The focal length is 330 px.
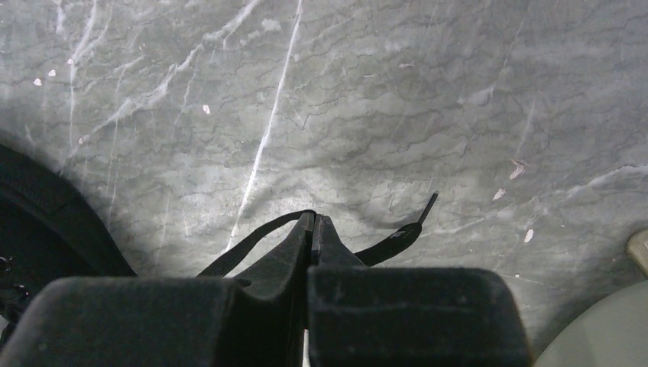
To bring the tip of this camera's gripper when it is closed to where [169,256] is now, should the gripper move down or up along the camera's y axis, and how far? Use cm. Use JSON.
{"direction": "down", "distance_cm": 2.8}

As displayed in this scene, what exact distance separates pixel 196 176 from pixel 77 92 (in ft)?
0.248

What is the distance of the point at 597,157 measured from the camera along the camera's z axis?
0.165 meters

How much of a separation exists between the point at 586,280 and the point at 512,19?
5.99 inches

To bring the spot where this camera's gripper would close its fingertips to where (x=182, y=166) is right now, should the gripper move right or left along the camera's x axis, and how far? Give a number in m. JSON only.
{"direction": "left", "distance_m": 0.077}

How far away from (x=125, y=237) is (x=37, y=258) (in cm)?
4.5

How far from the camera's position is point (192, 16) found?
158 millimetres

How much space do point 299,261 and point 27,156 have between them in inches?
7.85

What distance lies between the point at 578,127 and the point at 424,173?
0.076 m

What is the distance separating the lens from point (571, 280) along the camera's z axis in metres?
0.191

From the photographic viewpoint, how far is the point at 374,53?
0.515 ft

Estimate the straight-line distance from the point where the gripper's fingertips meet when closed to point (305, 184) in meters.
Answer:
0.039

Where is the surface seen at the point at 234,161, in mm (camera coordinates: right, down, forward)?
(-52, -11, 182)

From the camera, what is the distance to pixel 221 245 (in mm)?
203

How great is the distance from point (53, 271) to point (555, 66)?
28.9 centimetres

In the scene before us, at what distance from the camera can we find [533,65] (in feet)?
0.502

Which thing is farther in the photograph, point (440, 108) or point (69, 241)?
point (69, 241)

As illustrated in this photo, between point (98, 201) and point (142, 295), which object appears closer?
point (142, 295)

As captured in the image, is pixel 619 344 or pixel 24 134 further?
pixel 24 134

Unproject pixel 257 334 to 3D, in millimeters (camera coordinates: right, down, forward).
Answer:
(-11, 22, 48)

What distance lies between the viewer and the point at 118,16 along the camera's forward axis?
161 mm

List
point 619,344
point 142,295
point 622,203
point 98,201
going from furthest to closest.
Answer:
point 98,201
point 622,203
point 619,344
point 142,295

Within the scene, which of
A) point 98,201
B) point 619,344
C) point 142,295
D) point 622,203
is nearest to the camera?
point 142,295

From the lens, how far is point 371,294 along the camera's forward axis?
0.107 ft

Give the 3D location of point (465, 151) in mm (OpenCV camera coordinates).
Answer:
(70, -16, 169)

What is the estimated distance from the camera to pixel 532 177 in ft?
0.562

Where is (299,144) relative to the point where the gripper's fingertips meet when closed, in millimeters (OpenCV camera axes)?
(-10, -38, 27)
